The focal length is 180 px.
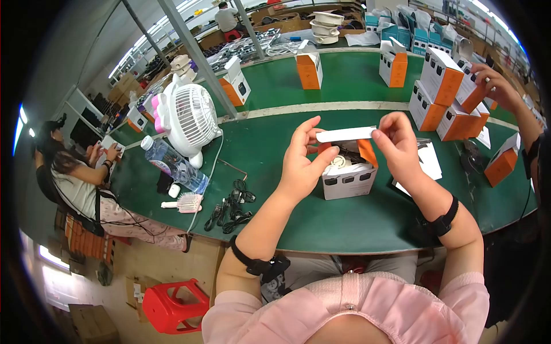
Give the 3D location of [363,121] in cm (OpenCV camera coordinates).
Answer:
(24.6, -16.0, 48.4)

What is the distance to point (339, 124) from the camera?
50.8 cm

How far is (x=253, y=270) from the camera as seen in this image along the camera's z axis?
0.948 feet

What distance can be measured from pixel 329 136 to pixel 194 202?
1.307 feet

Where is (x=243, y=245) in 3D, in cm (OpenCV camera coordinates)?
(-7.0, 12.6, 28.6)

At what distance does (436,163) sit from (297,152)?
0.370 metres

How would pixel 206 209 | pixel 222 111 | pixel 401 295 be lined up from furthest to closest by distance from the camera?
pixel 222 111 → pixel 206 209 → pixel 401 295

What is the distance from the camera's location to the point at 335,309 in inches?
7.73

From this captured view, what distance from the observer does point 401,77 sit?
0.438m

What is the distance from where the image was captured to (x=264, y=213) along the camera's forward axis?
11.13 inches

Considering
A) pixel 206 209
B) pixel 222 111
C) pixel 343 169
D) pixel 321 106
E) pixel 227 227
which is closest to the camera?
pixel 343 169

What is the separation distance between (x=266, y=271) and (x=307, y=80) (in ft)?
1.892

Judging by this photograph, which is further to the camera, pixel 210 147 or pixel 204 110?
pixel 210 147

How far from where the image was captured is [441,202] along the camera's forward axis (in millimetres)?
195

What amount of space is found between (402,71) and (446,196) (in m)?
0.459

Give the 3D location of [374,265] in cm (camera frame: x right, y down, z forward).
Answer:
(29.8, 30.3, 46.6)

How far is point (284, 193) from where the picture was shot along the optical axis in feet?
0.863

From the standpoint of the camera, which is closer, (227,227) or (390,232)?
(390,232)

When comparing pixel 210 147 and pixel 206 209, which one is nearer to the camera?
pixel 206 209

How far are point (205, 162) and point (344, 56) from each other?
812mm

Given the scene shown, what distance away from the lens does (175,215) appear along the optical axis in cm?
45.8

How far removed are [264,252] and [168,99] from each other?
42.3cm

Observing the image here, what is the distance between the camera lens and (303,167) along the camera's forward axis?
0.827 feet
